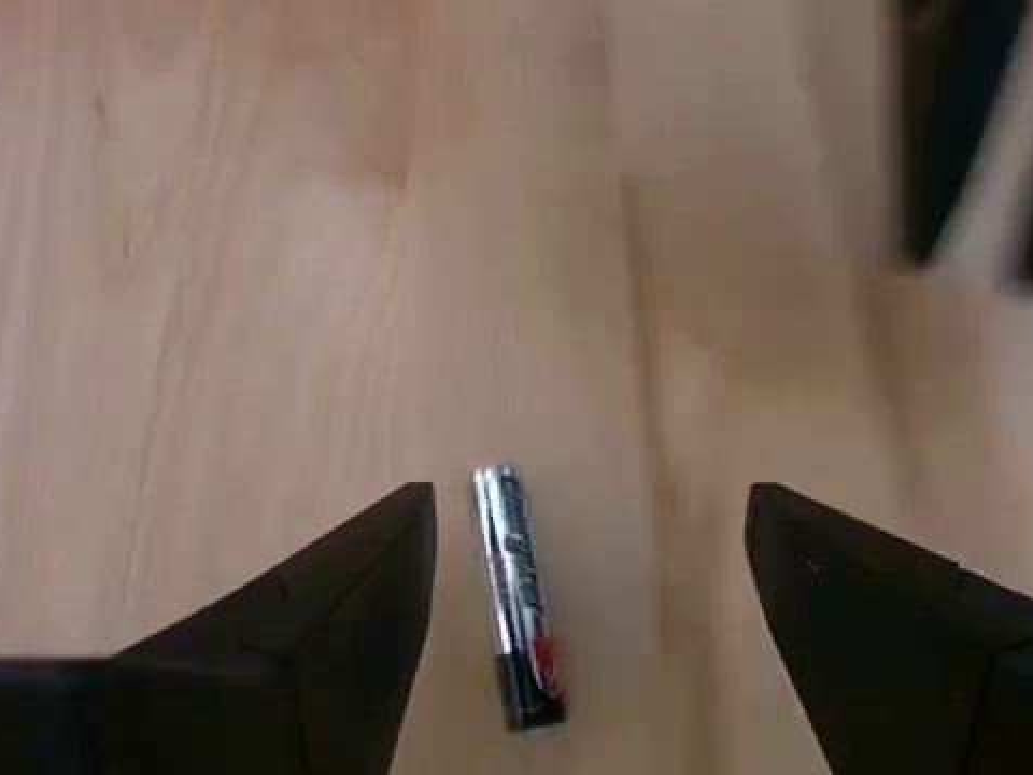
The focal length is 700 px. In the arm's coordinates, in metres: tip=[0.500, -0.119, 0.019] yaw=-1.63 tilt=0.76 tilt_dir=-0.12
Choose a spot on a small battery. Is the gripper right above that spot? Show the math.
Small battery: at (528, 681)
Where the gripper would land: (586, 550)
Error right in the picture ≈ -0.011 m
Error up in the picture ≈ -0.024 m
Picture right, in the arm's axes = (cos(yaw), sin(yaw)) = (cos(-1.63), sin(-1.63)) = (-0.059, -0.998)
Picture up, in the arm's axes = (-sin(yaw), cos(yaw)) = (0.998, -0.059)
Move = error right × picture right + error up × picture up = -0.011 × (-0.059, -0.998) + (-0.024) × (0.998, -0.059) = (-0.023, 0.012) m
Target = tip + move = (0.500, -0.119) + (-0.023, 0.012) = (0.477, -0.107) m
Length of the move = √((-0.023)² + 0.012²) = 0.026 m
Lined up (within 0.02 m)? 0.026 ≥ 0.02, so no
